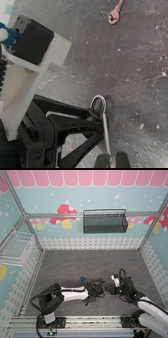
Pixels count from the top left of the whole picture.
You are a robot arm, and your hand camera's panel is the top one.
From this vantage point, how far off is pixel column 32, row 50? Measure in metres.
Around 0.172m.
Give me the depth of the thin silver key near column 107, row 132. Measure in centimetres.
About 25.5cm from the camera.
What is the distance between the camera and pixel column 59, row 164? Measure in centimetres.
22.2cm, roughly.
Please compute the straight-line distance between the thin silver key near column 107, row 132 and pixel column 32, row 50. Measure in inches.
Approximately 5.2in.
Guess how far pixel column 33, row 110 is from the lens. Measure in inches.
About 8.4in.
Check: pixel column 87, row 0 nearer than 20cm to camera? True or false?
False.
